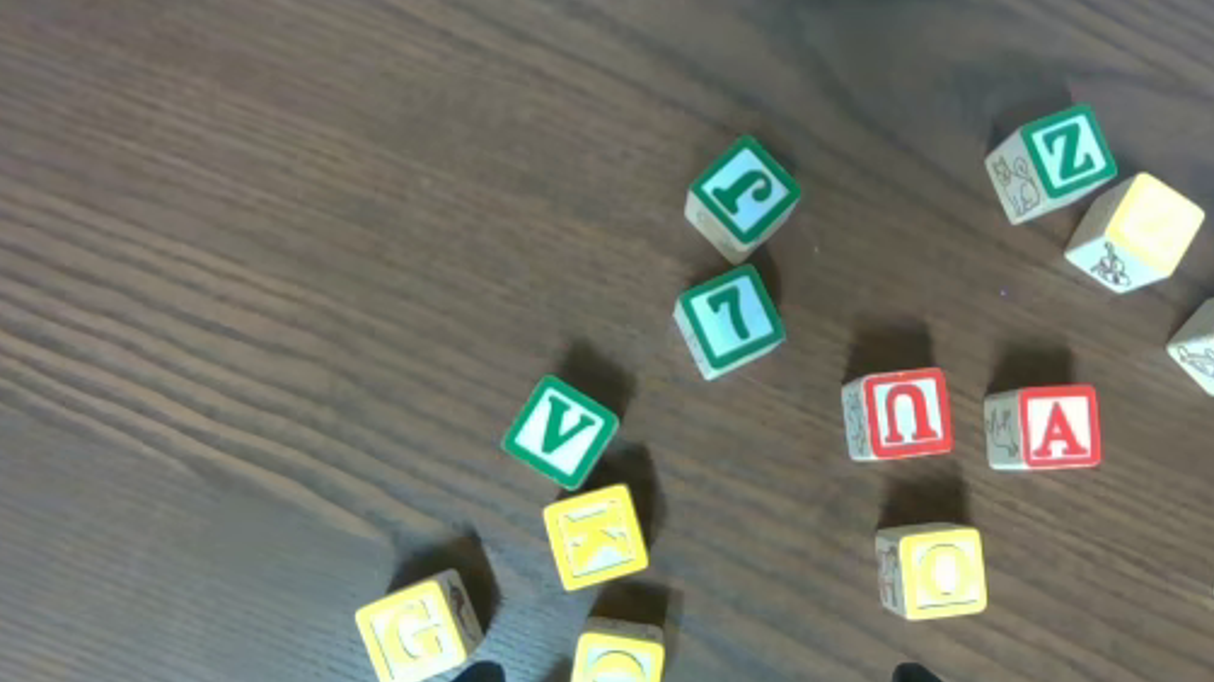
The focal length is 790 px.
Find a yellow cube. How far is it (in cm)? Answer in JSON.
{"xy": [591, 518], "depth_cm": 26.9}
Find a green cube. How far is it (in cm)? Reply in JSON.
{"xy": [564, 429], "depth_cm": 27.0}
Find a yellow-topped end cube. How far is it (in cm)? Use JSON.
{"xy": [617, 671], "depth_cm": 26.8}
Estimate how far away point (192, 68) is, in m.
0.297
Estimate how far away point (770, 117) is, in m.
0.311
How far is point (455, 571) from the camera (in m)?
0.288
